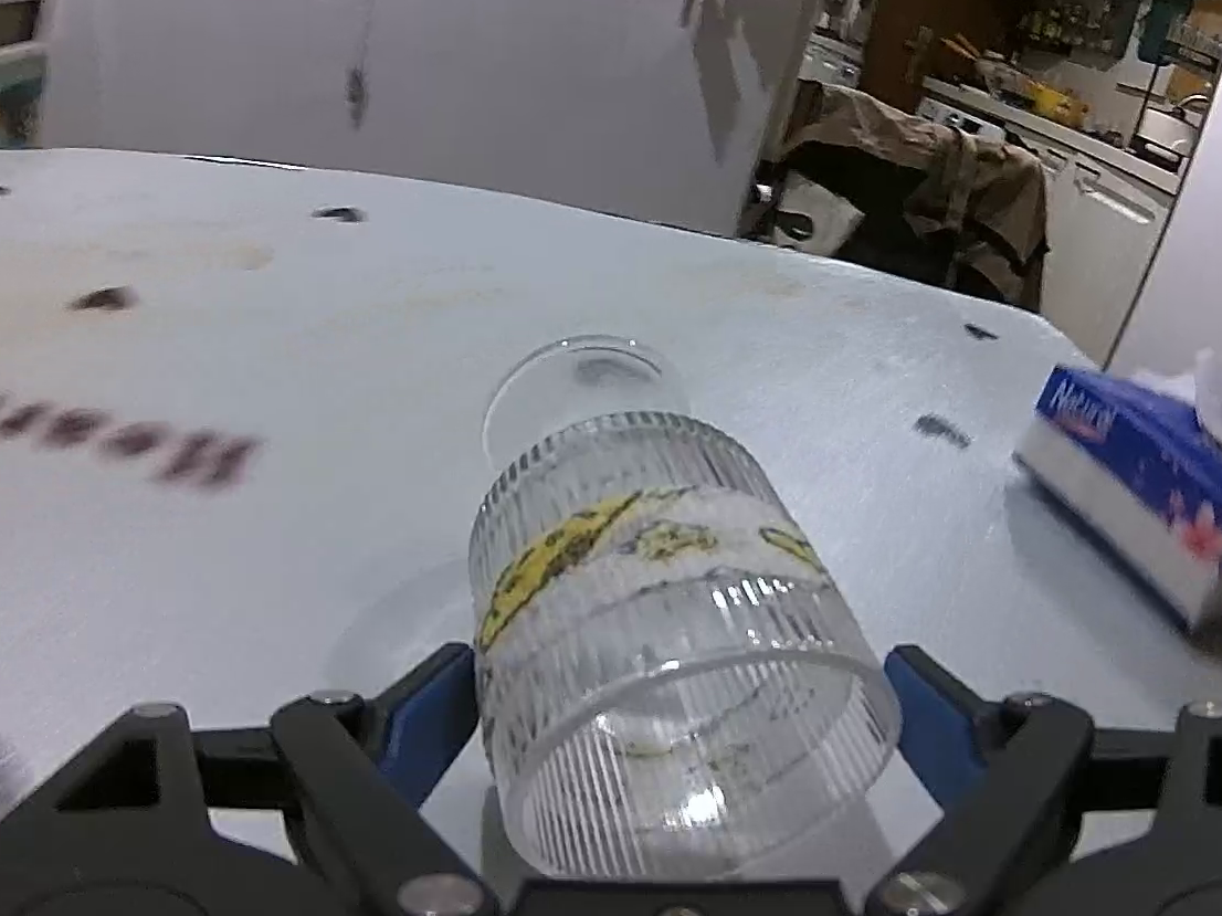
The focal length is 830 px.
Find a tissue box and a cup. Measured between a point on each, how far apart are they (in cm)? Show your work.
Tissue box: at (1158, 508), depth ≈ 28.4 cm
Cup: at (672, 630), depth ≈ 10.4 cm
Offset across the image ≈ 18.5 cm
Depth offset = 28.4 − 10.4 = 18.0 cm
Straight-line distance = √(offset across the image² + depth offset²) = √(18.5² + 18.0²) = 25.8 cm
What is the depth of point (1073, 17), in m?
2.600
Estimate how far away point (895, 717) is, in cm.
11.6
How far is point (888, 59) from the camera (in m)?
2.980
